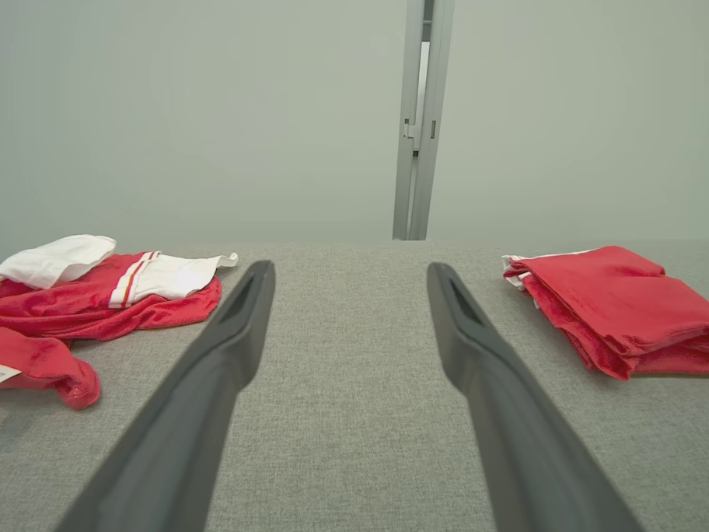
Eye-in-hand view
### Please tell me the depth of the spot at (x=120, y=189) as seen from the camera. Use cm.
Somewhere near 77.8 cm.

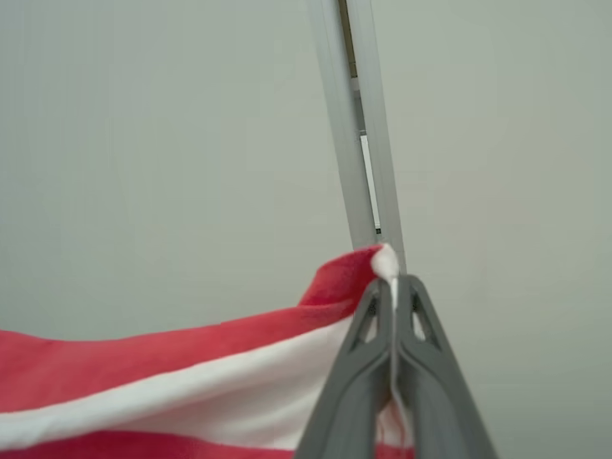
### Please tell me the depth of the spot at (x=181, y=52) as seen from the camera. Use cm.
Somewhere near 67.6 cm.

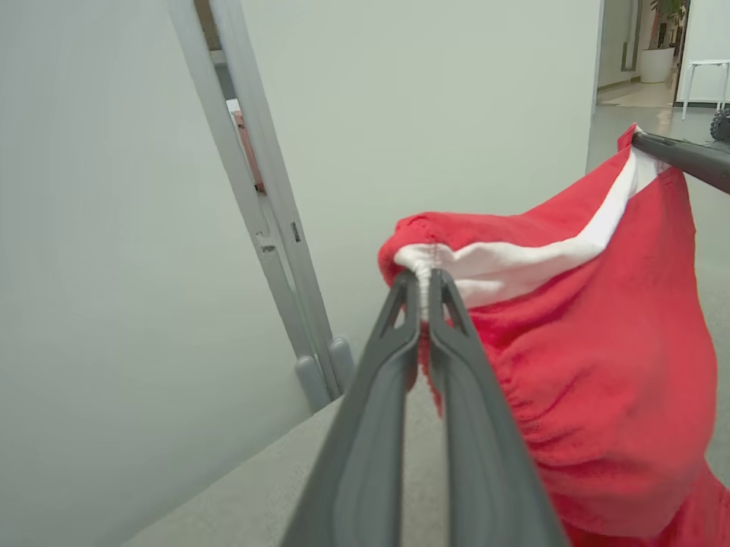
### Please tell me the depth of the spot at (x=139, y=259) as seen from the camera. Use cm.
Somewhere near 55.0 cm.

